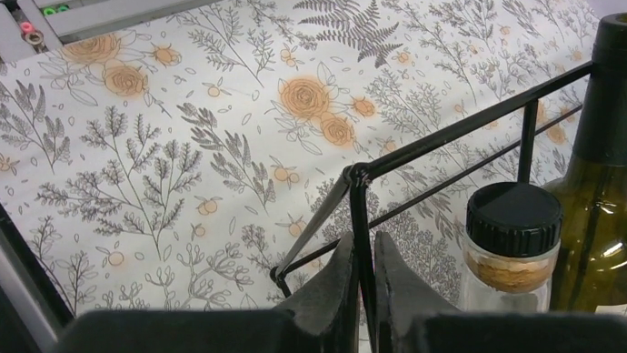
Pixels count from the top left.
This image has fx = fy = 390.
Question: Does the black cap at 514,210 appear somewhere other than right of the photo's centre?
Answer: No.

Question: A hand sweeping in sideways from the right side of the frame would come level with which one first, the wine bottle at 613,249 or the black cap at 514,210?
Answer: The wine bottle.

